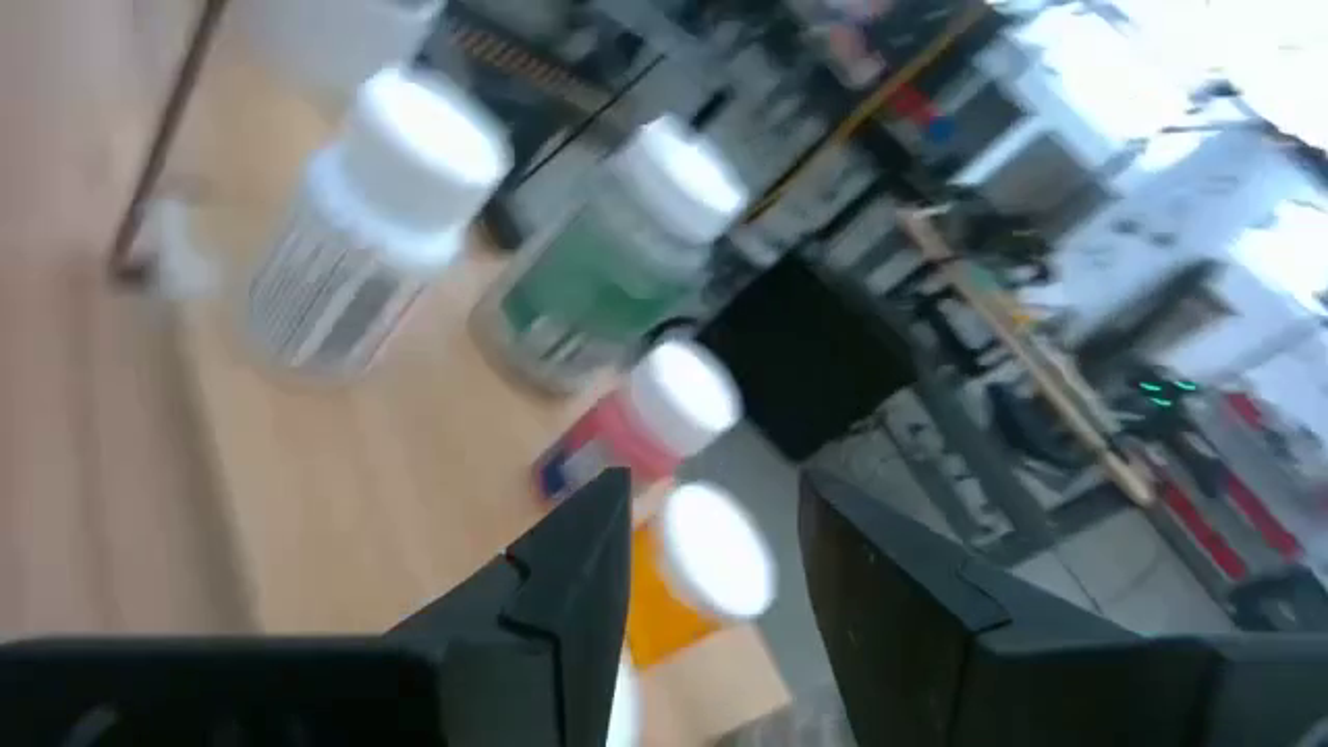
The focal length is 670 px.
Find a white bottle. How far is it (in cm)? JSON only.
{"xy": [403, 177], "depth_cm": 17.7}
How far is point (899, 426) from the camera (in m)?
2.81
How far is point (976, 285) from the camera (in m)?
2.30
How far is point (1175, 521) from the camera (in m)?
2.90
